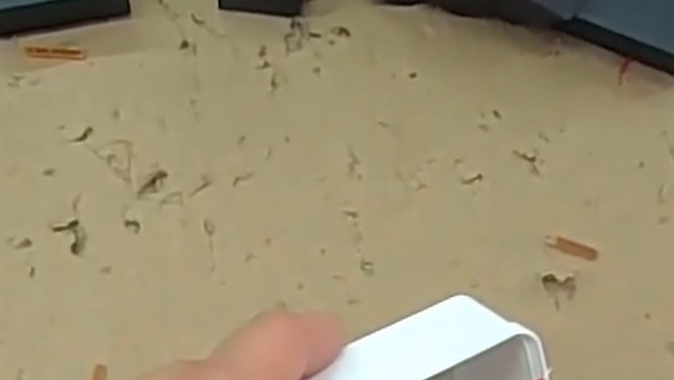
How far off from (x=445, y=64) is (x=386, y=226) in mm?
65

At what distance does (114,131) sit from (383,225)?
0.089m

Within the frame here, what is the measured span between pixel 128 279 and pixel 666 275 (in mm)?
158

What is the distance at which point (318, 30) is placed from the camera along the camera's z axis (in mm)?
307

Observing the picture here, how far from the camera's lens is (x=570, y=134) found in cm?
29.4

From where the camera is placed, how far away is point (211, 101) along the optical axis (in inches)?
11.35

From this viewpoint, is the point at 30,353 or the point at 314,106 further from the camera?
the point at 314,106

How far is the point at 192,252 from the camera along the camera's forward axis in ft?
0.862

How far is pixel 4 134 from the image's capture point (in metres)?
0.275

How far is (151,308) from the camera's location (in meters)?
0.253

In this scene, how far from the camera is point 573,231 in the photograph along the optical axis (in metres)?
0.278

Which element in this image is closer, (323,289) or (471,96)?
(323,289)

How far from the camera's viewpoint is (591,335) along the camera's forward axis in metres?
0.263

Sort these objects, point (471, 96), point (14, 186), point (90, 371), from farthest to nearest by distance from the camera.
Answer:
1. point (471, 96)
2. point (14, 186)
3. point (90, 371)

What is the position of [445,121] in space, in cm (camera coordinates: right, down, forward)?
(3.5, -2.2, 29.3)

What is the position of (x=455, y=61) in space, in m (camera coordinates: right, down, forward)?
(0.039, -0.043, 0.305)

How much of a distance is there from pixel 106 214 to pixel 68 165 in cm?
2.2

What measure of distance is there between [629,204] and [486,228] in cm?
4.6

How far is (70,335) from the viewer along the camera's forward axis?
0.246m

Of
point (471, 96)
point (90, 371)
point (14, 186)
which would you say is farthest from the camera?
point (471, 96)

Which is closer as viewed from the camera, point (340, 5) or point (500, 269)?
point (500, 269)

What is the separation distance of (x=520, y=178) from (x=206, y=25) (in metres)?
0.115

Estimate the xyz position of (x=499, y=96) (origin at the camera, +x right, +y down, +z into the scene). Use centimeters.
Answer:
(5.3, -3.1, 29.9)
